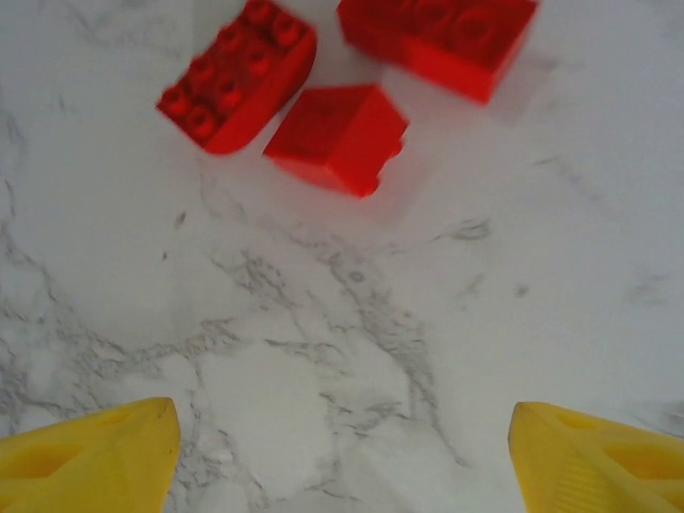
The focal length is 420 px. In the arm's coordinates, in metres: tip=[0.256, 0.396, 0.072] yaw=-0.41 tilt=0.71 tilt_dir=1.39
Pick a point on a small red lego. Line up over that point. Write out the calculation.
Small red lego: pixel (338, 136)
Where the gripper would land: (375, 404)
Offset right in the picture ≈ -0.006 m
Offset up in the picture ≈ 0.081 m
Picture right, in the arm's axes = (cos(yaw), sin(yaw)) = (cos(-0.41), sin(-0.41)) = (0.917, -0.399)
Picture up, in the arm's axes = (-sin(yaw), cos(yaw)) = (0.399, 0.917)
Move = offset right * picture right + offset up * picture up = -0.006 * (0.917, -0.399) + 0.081 * (0.399, 0.917) = (0.027, 0.077) m
New position = tip + move = (0.256, 0.396) + (0.027, 0.077) = (0.283, 0.473) m
Length of the move = sqrt(0.027^2 + 0.077^2) = 0.082 m
Lined up to begin with (within 0.02 m)? 0.082 >= 0.02, so no
